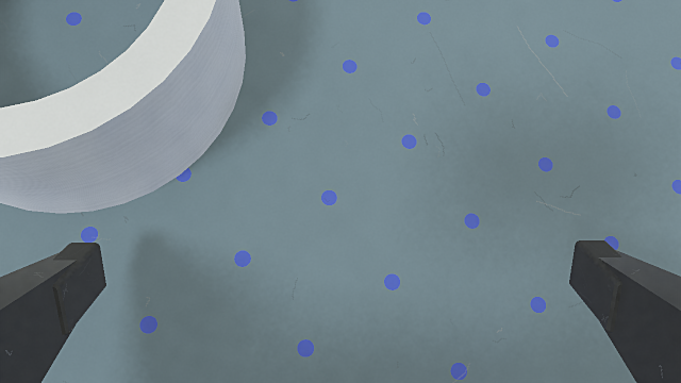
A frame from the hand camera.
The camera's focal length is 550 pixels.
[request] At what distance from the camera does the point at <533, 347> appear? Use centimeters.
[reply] Approx. 15.0 cm.
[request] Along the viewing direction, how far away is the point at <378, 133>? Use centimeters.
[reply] Approx. 16.2 cm.
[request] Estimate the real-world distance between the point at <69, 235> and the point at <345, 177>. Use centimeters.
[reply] Approx. 7.7 cm.
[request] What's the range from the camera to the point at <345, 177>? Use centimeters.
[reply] Approx. 15.8 cm.
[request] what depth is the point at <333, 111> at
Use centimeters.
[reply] Approx. 16.3 cm.
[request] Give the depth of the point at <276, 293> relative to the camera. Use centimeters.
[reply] Approx. 14.8 cm.
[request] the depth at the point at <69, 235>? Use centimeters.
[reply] Approx. 14.8 cm.
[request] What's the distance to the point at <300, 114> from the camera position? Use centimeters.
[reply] Approx. 16.2 cm.
